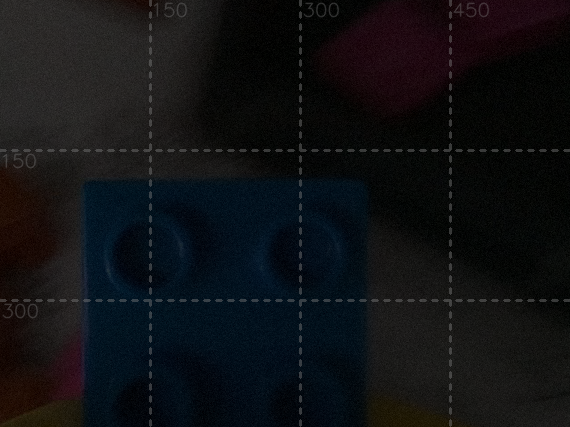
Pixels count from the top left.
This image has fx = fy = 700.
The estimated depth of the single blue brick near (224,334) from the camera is 7.8cm.
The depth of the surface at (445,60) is 21.5cm.
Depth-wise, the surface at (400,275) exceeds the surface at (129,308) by 14.1cm.
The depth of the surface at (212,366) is 7.8cm.
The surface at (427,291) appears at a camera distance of 21.7cm.
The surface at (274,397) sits 7.9cm from the camera.
